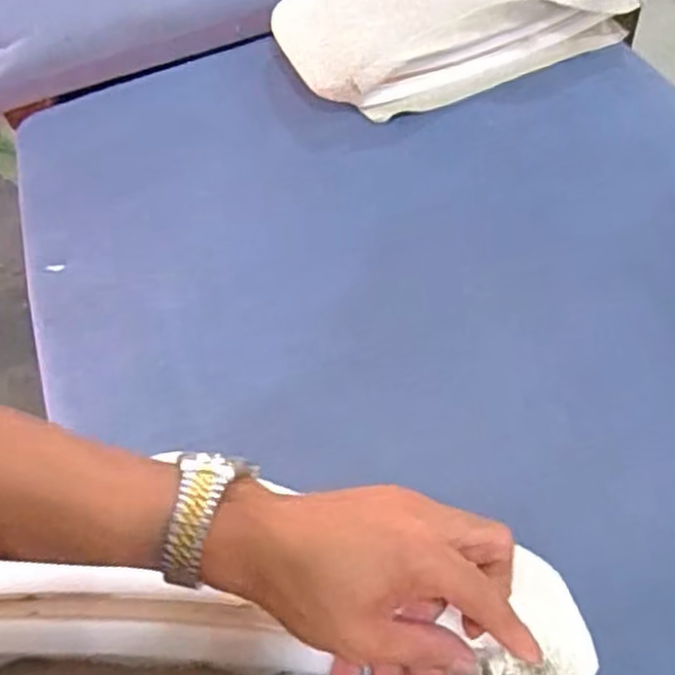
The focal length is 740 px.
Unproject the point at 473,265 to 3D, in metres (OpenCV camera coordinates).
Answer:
(0.134, -0.072, 0.713)

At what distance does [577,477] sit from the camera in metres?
0.61

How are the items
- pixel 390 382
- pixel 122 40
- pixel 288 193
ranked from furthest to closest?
pixel 122 40 > pixel 288 193 > pixel 390 382

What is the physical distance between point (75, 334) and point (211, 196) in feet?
0.70

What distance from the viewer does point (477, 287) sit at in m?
0.70

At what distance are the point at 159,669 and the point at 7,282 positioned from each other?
1.65 metres

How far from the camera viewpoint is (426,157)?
2.608ft

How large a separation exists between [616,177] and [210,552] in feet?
1.96

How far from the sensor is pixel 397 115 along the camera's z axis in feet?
2.72

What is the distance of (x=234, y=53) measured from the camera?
0.96 m

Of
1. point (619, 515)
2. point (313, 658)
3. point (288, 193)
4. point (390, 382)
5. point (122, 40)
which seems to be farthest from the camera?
point (122, 40)

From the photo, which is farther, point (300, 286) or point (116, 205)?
point (116, 205)

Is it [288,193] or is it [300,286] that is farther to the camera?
[288,193]

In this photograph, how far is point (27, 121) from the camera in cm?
92.9

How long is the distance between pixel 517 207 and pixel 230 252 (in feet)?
1.00

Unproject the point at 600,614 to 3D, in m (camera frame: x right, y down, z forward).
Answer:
(0.198, 0.206, 0.558)

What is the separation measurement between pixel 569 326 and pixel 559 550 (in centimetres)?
19.8

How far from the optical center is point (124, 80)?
0.95 metres

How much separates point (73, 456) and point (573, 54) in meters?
0.79

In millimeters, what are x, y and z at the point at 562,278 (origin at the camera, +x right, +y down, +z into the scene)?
(216, -57, 690)

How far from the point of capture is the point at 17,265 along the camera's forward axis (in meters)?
1.92

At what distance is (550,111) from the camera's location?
81.8 cm

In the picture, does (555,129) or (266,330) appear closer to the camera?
(266,330)
